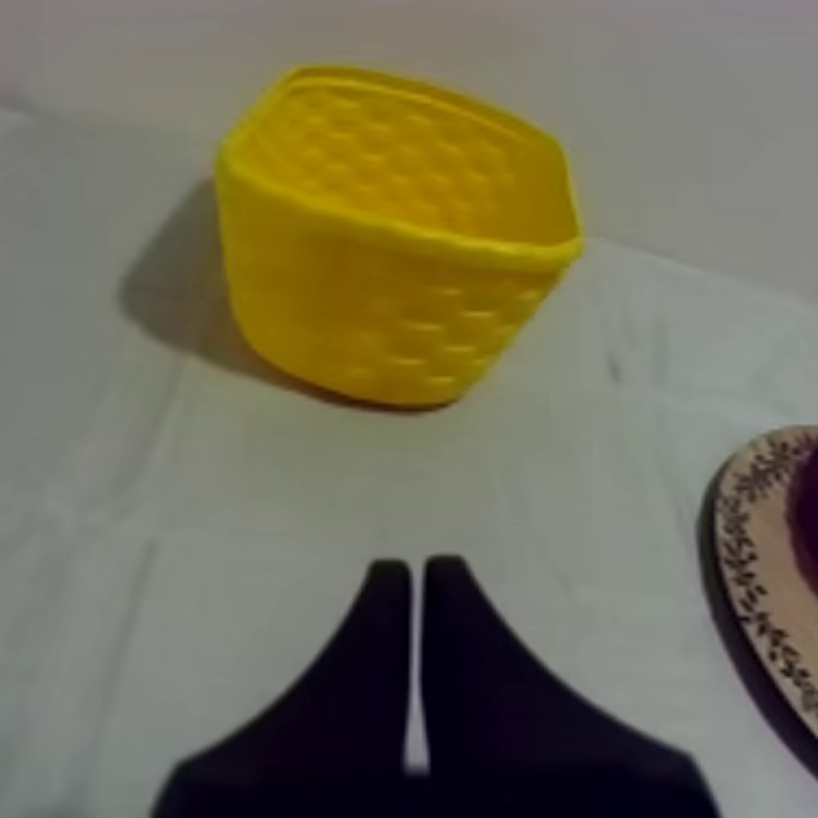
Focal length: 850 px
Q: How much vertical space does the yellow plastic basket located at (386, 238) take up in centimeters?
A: 11.3 cm
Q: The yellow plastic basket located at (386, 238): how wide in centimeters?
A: 17.0 cm
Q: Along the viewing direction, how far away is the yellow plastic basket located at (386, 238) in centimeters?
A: 37.4 cm
